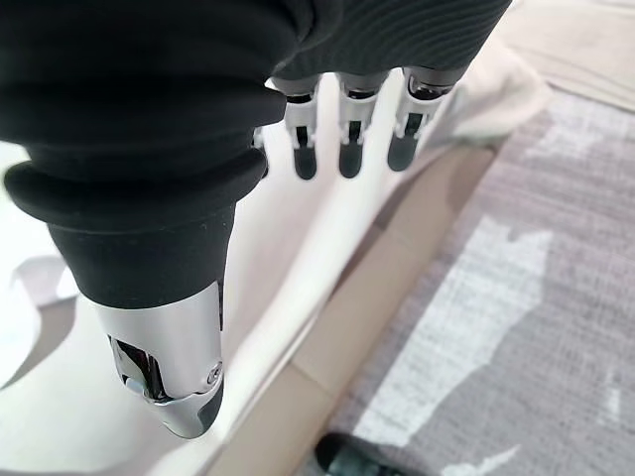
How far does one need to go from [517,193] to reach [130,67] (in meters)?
0.769

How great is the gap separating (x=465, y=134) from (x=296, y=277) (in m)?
0.355

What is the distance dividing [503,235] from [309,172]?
59.0 centimetres

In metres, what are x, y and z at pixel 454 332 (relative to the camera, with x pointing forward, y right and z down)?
(0.576, 0.280, 0.146)

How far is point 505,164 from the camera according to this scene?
676 mm

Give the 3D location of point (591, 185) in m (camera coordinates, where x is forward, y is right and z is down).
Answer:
(0.616, 0.572, -0.133)

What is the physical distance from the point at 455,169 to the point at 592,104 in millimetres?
483

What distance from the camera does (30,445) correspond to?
22.3 centimetres

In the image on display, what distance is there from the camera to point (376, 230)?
1.412 feet

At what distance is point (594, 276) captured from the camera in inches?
21.64

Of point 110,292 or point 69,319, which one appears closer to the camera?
point 110,292

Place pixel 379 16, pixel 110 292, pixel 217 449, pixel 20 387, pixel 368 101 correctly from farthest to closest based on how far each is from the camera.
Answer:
pixel 217 449 > pixel 20 387 > pixel 368 101 > pixel 379 16 > pixel 110 292

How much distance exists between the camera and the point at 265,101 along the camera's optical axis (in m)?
0.064

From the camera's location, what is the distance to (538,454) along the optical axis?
466 millimetres

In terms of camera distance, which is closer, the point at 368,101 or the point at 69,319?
the point at 368,101

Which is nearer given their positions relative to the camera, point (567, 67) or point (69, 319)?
point (69, 319)

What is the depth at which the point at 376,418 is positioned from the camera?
1.828 feet

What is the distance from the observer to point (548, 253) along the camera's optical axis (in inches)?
22.99

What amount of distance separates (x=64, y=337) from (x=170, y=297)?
239mm

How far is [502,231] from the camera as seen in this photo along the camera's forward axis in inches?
24.56

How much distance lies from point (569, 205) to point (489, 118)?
0.934ft

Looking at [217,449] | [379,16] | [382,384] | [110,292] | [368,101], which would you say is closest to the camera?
[110,292]

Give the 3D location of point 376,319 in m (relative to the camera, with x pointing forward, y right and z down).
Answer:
(0.426, 0.101, 0.091)
